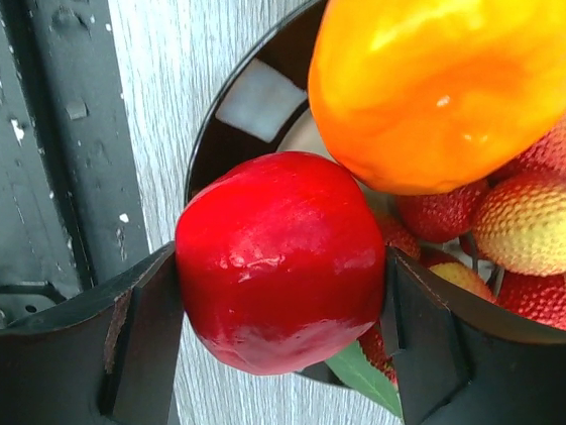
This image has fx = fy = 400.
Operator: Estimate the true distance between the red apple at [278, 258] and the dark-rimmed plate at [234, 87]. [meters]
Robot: Straight line: 0.071 meters.
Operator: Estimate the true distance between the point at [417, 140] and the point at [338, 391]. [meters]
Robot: Straight line: 0.215 meters.
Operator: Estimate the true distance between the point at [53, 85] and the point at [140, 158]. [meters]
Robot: Straight line: 0.053 meters.
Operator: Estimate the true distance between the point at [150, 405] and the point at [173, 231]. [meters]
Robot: Straight line: 0.118 meters.
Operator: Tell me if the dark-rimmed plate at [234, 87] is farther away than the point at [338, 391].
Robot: No
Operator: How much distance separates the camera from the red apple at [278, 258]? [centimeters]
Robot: Maybe 11.1 centimeters.
